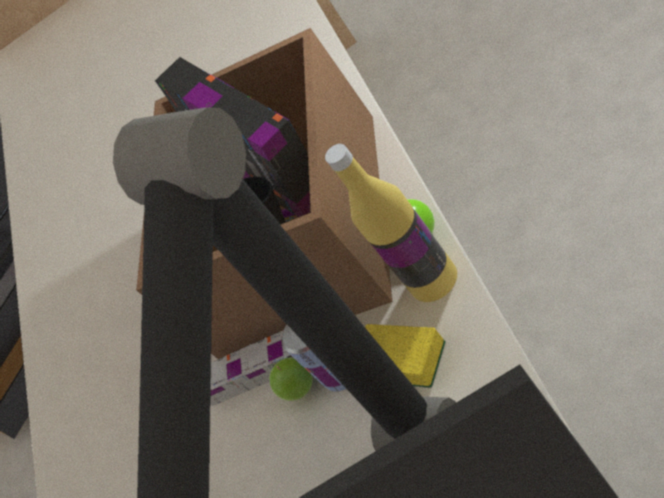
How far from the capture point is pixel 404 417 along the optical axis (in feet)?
3.75

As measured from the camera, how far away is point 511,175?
7.614ft

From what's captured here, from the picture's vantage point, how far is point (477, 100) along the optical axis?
2518mm

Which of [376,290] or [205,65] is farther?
[205,65]

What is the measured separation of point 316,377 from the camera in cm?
139.6

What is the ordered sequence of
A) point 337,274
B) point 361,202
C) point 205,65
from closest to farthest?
1. point 361,202
2. point 337,274
3. point 205,65

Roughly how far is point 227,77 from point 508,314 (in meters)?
0.84

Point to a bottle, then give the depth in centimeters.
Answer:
(394,230), 131.2 centimeters

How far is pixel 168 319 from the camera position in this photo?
2.699 feet

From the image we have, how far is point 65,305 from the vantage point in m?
1.85

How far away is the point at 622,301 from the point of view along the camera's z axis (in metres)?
1.99

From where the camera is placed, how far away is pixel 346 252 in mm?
1376

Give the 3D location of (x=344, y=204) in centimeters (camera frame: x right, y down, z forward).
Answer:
(1.8, -6.3, 142.5)

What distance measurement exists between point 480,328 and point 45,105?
135.8 centimetres

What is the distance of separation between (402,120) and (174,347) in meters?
1.87

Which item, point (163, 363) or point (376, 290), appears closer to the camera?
point (163, 363)

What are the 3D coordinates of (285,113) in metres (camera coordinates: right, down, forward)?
(-0.079, -0.230, 1.691)

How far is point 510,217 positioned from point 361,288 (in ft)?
2.95
